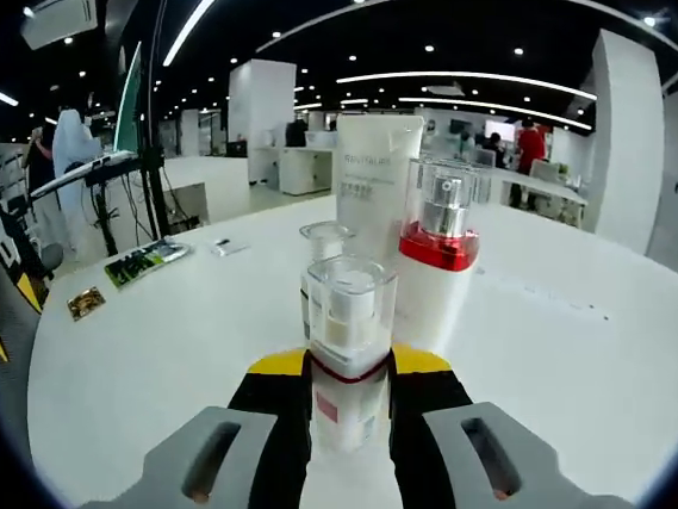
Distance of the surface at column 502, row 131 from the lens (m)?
3.512m
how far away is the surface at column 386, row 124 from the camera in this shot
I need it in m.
0.120m
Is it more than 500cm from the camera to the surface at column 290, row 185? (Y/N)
N
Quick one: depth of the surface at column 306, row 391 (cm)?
7.8cm
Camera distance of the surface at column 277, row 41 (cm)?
292.5cm
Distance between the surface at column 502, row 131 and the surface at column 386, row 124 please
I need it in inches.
196.8in
